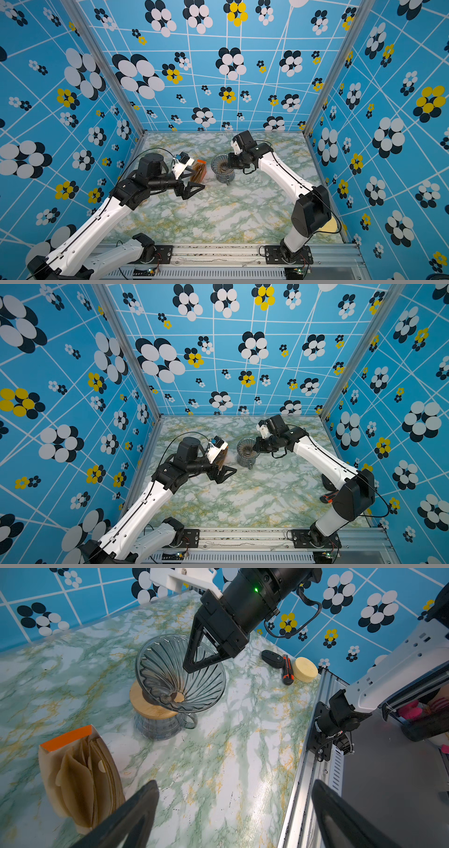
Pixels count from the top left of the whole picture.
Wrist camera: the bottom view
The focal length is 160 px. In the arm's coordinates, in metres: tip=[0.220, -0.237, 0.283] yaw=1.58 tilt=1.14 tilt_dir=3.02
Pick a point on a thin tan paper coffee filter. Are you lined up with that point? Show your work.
Thin tan paper coffee filter: pixel (72, 773)
Spot straight below the gripper: (193, 815)
Offset right in the picture ≈ -0.174 m
Offset up in the picture ≈ 0.038 m
Picture right, in the arm's axes = (cos(yaw), sin(yaw)) = (cos(1.58), sin(1.58)) = (-0.009, 1.000)
Picture up, in the arm's axes = (-sin(yaw), cos(yaw)) = (-1.000, -0.009)
Move = offset right × picture right + offset up × picture up = -0.174 × (-0.009, 1.000) + 0.038 × (-1.000, -0.009) = (-0.036, -0.174) m
Goal = tip + move = (0.220, -0.237) + (-0.036, -0.174) = (0.184, -0.411) m
Length of the move = √((-0.036)² + (-0.174)²) = 0.178 m
Lined up (within 0.02 m)? 0.178 ≥ 0.02, so no
